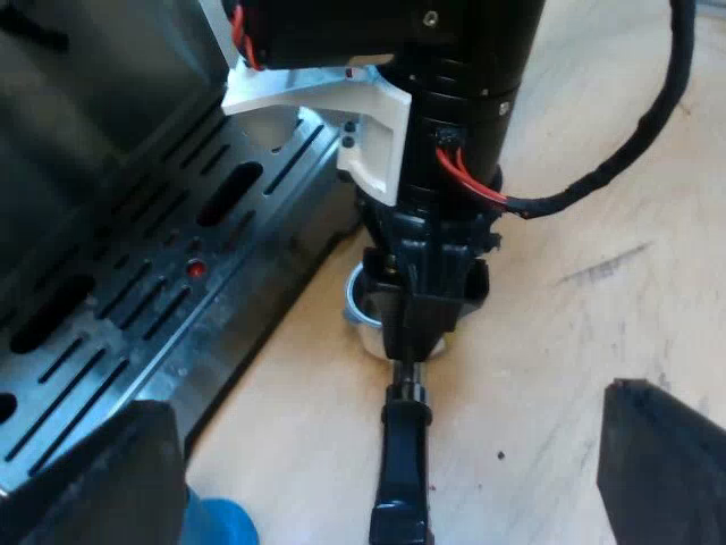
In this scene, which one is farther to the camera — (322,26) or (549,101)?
(549,101)

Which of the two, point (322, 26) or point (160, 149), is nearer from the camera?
point (322, 26)

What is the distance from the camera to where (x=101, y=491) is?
90 millimetres

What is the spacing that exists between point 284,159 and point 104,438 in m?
0.336

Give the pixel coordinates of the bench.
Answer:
(590, 204)

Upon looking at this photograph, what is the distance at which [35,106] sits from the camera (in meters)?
0.370

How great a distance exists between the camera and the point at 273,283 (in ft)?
1.262

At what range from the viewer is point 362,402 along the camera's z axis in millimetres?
377

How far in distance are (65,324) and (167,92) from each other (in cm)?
17.1

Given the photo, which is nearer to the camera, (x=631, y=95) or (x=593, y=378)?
(x=593, y=378)

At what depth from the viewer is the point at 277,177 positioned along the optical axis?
0.411 metres

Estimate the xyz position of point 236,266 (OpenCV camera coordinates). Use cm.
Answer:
(-7.4, -1.3, 37.3)

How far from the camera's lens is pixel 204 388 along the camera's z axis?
1.160ft

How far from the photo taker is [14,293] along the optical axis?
1.237ft

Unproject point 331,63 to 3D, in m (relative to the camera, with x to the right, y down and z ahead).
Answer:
(-0.014, -0.079, 0.240)

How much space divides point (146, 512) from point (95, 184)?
0.354 meters

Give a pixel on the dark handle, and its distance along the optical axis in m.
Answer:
[403, 478], 0.319 m

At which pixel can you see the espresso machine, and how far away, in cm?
[125, 307], 36.3 cm

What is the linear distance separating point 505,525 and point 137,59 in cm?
33.6

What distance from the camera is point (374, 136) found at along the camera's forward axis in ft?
0.903
